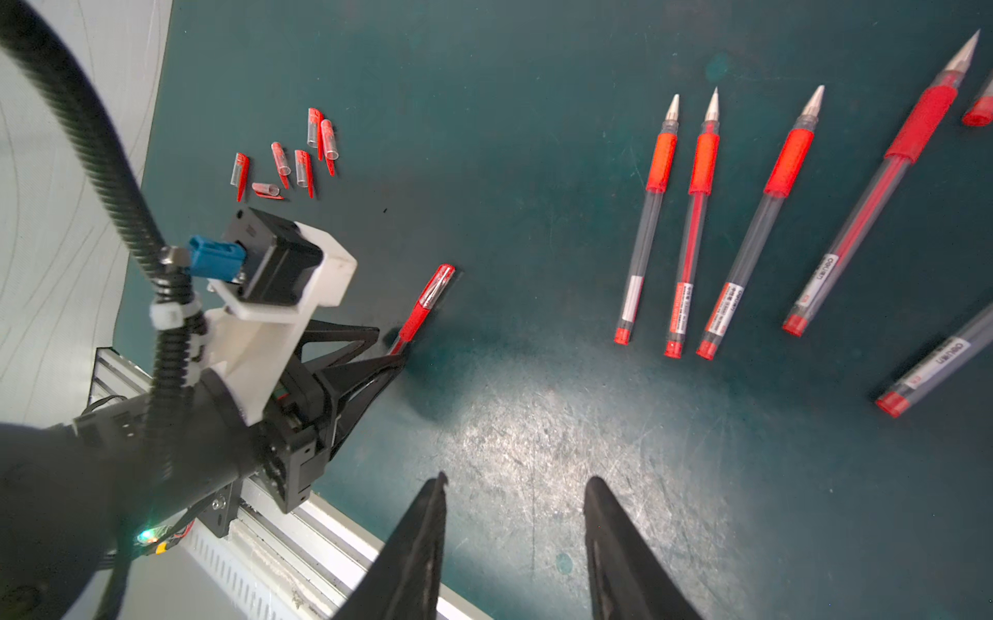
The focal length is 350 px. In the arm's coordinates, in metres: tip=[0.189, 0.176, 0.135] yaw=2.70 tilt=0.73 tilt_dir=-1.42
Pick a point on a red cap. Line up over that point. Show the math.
Red cap: pixel (794, 326)
Spot straight below the gripper: (605, 420)
Error right in the picture ≈ 0.092 m
Error up in the picture ≈ 0.050 m
Picture right, in the arm's axes = (cos(yaw), sin(yaw)) = (cos(2.70), sin(2.70)) = (-0.904, 0.427)
Picture up, in the arm's axes = (-sin(yaw), cos(yaw)) = (-0.427, -0.904)
Move = error right · picture right + error up · picture up = 0.092 · (-0.904, 0.427) + 0.050 · (-0.427, -0.904) = (-0.105, -0.006) m
Goal = tip + move = (0.189, 0.176) + (-0.105, -0.006) = (0.084, 0.170) m
Distance to move = √((-0.105)² + (-0.006)²) = 0.105 m
Lined up before moving (within 0.02 m)? 0.105 ≥ 0.02, so no
